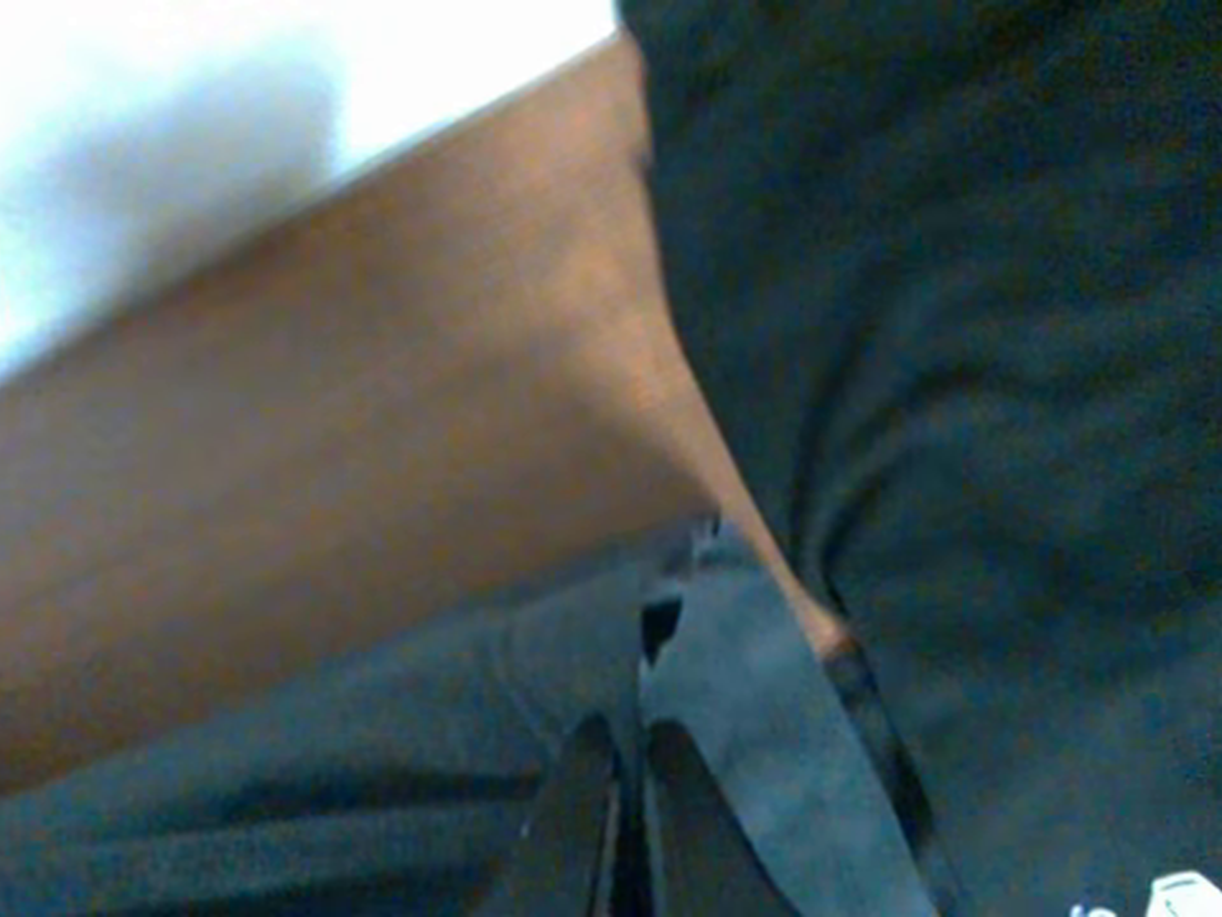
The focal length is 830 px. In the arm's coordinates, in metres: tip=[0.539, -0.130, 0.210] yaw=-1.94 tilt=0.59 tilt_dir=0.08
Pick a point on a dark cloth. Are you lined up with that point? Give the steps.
Dark cloth: pixel (1057, 225)
Where the gripper would land: (796, 606)
Error right in the picture ≈ 0.089 m
Error up in the picture ≈ 0.128 m
Picture right, in the arm's axes = (cos(yaw), sin(yaw)) = (cos(-1.94), sin(-1.94)) = (-0.361, -0.933)
Picture up, in the arm's axes = (-sin(yaw), cos(yaw)) = (0.933, -0.361)
Move = error right × picture right + error up × picture up = 0.089 × (-0.361, -0.933) + 0.128 × (0.933, -0.361) = (0.087, -0.129) m
New position = tip + move = (0.539, -0.130) + (0.087, -0.129) = (0.626, -0.259) m
Distance to move = √(0.087² + (-0.129)²) = 0.156 m
Lined up (within 0.02 m)? 0.156 ≥ 0.02, so no
